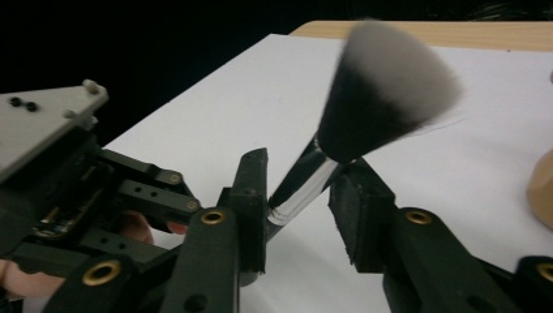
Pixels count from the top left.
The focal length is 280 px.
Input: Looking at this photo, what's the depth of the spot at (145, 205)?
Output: 0.169 meters
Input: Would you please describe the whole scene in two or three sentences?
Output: A black gripper reaches in from the bottom of the view, with a soft-bristled brush leaning between its jaws above a white surface. On the left is more black mechanical hardware with a pale plate, and part of a hand is visible behind it. A light wooden edge runs along the back, a rounded tan object is partly in view at the right, and the background is dark.
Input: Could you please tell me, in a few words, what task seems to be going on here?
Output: Gripping a makeup brush.
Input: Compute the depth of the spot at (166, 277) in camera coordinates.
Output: 0.064 meters
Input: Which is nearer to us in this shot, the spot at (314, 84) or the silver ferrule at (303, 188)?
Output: the silver ferrule at (303, 188)
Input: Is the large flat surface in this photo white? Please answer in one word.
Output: Yes
